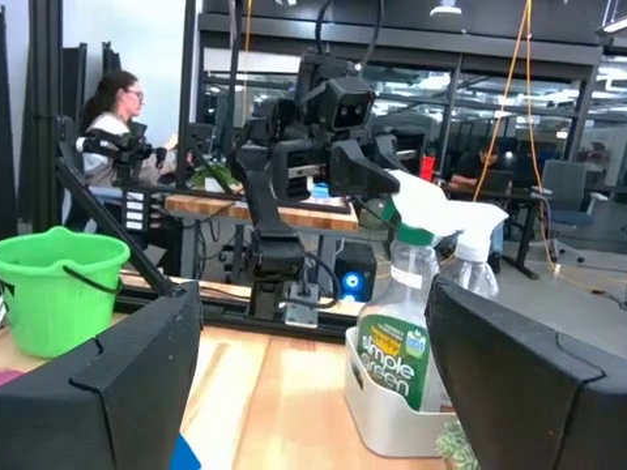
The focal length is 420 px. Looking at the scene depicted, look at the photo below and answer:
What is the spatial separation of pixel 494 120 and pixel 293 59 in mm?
2243

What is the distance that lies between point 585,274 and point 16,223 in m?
5.18

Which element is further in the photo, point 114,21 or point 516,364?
point 114,21

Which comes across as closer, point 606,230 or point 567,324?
point 567,324

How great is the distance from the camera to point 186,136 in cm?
179.7

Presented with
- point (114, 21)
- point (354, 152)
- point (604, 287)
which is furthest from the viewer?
point (604, 287)

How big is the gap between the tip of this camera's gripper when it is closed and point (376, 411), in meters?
0.36

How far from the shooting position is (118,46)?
3.43 meters

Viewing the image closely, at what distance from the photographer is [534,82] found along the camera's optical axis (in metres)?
4.58

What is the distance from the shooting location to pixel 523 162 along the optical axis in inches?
184.93

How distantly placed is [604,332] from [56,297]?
3566 mm

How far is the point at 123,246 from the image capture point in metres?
0.58

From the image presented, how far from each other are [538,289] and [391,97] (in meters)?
2.38

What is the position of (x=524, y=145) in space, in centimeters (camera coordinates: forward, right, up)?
(468.8, 225.0, 96.1)

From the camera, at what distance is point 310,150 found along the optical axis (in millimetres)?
438

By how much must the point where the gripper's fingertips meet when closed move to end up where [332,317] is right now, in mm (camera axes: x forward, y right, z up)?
(607, 28, -121)

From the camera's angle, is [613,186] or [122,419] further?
[613,186]

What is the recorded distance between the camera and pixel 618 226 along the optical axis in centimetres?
495.0

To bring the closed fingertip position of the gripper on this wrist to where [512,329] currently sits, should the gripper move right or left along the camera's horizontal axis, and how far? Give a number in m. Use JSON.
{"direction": "right", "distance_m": 0.033}

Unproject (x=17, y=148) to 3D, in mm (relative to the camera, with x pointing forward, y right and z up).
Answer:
(3034, -2253, 661)

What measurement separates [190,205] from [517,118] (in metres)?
4.13

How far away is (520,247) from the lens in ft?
14.49

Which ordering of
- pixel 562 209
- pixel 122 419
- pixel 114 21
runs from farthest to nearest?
pixel 562 209, pixel 114 21, pixel 122 419

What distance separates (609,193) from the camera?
4.85 meters

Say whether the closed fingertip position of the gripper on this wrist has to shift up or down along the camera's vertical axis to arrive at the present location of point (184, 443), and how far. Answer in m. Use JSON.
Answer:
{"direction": "down", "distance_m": 0.183}

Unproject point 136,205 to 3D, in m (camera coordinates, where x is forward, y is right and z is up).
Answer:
(1.787, -0.771, 0.128)

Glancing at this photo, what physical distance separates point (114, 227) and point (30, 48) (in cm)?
28.3
